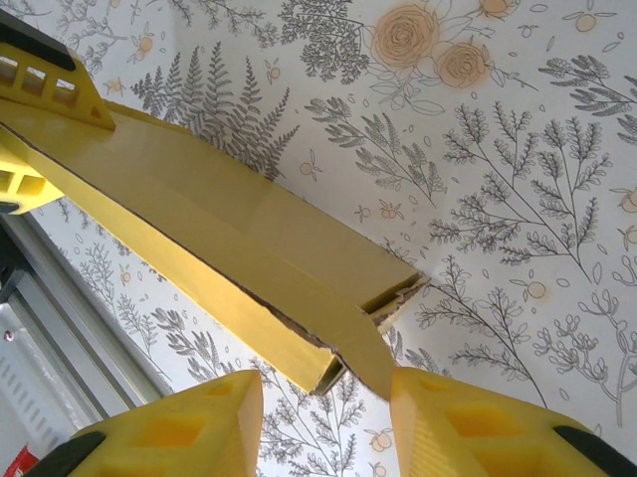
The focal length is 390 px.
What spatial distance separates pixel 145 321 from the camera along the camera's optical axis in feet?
1.035

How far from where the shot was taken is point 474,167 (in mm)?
229

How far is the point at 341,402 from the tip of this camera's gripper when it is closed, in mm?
180

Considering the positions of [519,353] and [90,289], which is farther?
[90,289]

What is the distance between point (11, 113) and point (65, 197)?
0.231 metres

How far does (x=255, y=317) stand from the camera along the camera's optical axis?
0.373 ft

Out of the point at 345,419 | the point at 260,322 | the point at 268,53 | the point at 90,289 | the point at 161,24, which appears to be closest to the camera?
the point at 260,322

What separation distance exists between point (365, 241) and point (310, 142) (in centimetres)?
8.0

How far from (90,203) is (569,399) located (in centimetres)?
25.3

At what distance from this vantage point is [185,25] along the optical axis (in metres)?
0.302

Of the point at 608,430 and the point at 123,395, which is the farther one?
the point at 123,395

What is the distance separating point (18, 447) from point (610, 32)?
569 mm

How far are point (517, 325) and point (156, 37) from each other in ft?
1.108

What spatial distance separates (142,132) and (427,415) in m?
0.211

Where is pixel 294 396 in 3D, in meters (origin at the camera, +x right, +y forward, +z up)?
(-0.019, 0.269, -0.110)

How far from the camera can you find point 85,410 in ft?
1.108

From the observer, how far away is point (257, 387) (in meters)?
0.086

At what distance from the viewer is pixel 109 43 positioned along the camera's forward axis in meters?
0.330

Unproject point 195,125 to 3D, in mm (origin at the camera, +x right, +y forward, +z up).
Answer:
(-97, 298, 87)

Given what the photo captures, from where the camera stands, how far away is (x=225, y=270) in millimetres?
114

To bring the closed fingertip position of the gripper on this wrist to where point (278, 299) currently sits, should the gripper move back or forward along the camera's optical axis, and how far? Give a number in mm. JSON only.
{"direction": "forward", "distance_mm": 17}

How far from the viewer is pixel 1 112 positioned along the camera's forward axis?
0.144 meters

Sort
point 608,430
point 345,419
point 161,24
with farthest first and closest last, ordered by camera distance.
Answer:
point 161,24 → point 345,419 → point 608,430

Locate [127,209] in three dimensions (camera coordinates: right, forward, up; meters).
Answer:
(-0.063, 0.125, 0.009)

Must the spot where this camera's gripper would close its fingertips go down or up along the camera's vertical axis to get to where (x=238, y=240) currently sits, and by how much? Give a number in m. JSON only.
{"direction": "up", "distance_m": 0.035}

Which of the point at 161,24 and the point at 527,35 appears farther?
the point at 161,24

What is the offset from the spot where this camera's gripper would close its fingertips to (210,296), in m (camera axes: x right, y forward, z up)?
(-0.036, 0.030, 0.017)
